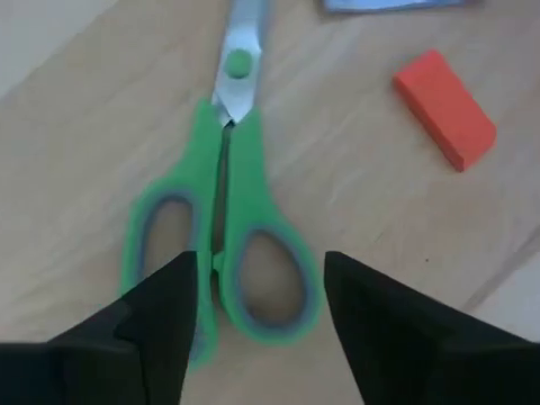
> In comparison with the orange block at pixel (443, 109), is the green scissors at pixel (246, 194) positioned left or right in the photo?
Left
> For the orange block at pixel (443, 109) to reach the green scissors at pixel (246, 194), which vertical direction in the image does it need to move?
Down
